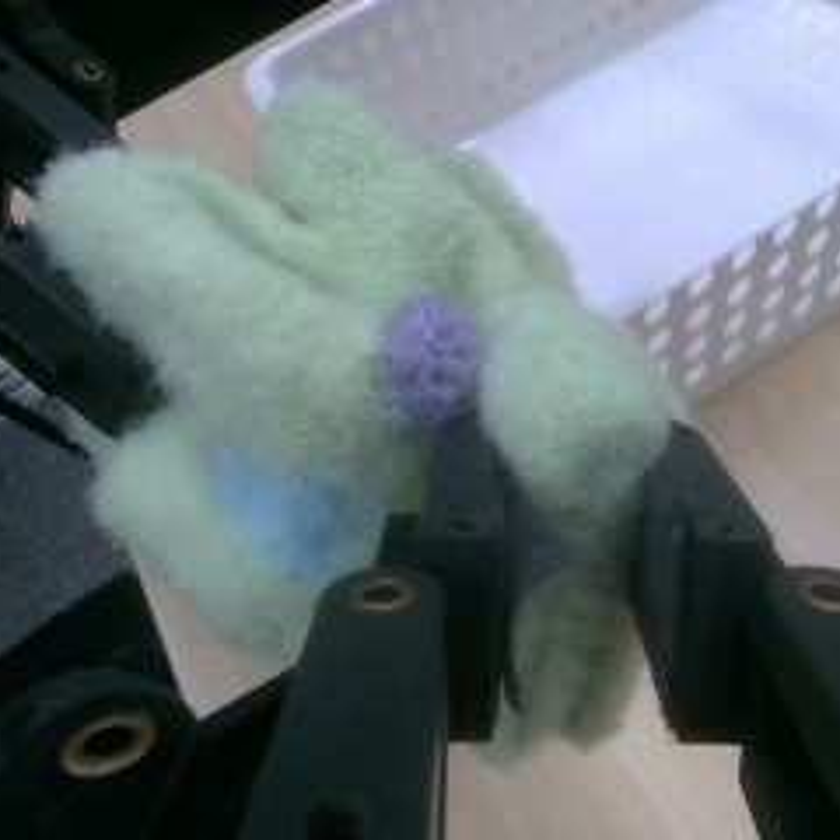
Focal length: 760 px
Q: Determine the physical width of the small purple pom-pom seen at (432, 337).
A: The small purple pom-pom seen at (432, 337): about 0.4 inches.
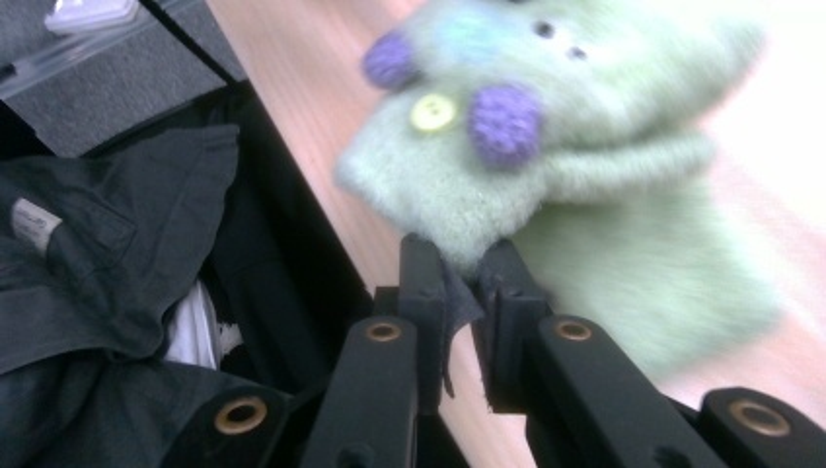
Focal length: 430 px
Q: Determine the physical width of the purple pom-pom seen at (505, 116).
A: The purple pom-pom seen at (505, 116): about 0.5 inches.
